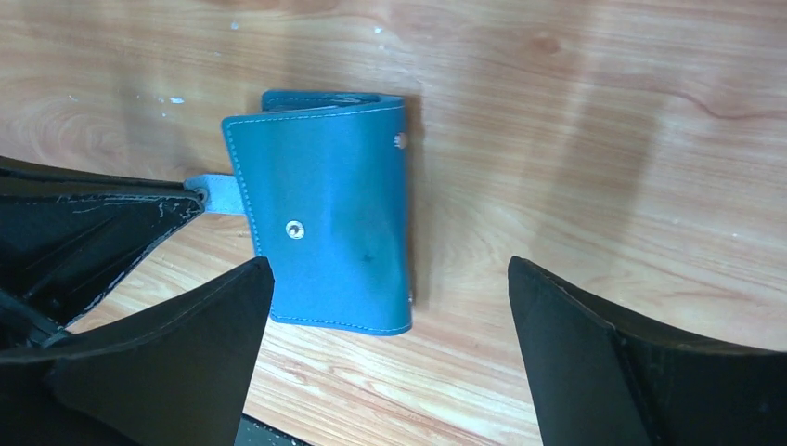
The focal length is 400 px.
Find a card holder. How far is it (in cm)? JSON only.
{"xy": [318, 155], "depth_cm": 16.1}
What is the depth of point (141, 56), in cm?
20.1
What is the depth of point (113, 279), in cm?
18.1
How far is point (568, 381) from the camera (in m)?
0.10
